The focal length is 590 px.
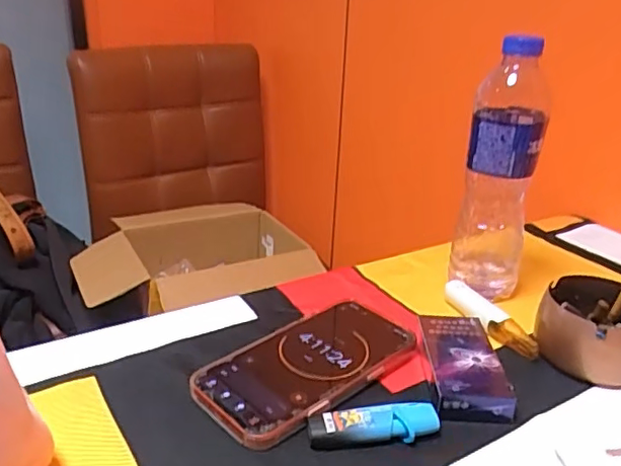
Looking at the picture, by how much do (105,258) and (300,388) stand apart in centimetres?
69.8

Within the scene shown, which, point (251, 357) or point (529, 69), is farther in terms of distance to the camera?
point (529, 69)

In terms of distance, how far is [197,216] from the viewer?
1.17 metres

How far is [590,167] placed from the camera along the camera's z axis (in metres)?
0.65

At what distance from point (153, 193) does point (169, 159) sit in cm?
8.2

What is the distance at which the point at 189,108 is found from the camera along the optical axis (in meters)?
1.28

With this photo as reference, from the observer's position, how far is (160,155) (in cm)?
125.1

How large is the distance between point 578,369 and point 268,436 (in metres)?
0.24

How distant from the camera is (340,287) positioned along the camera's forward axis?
0.55 metres

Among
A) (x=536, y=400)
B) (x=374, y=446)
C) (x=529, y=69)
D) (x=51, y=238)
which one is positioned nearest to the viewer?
(x=374, y=446)

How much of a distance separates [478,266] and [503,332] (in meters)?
0.10

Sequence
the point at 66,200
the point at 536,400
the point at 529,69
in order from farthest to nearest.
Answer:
the point at 66,200
the point at 529,69
the point at 536,400

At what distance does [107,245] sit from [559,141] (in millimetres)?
749

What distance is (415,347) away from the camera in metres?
0.46

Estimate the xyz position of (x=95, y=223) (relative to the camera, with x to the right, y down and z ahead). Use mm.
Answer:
(-470, -21, 1290)

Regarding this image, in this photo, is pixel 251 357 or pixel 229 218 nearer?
pixel 251 357

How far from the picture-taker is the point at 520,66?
1.564 ft

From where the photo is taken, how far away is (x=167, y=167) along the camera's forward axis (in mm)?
1270

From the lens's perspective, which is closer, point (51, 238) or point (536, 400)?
point (536, 400)

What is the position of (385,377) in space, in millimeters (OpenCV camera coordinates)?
(55, 105, 430)

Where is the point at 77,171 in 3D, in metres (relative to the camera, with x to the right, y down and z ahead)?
(-0.498, -0.131, 1.259)

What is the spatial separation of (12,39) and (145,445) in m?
1.40

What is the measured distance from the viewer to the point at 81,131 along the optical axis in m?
1.19
